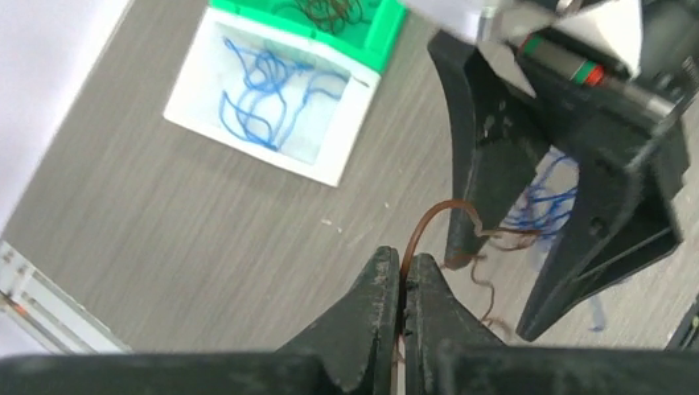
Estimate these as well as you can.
Comparing how far pixel (563,278) and pixel (163,387) are from the camera, the nearer is pixel (163,387).
Pixel (275,196) is at a depth of 62.5 centimeters.
The distance from the camera to pixel (418,108) is 57.7 centimeters.
Measured from the camera, pixel (484,185) is 24.9 centimeters away.
Pixel (475,266) appears at a camera distance of 53.9 centimeters.
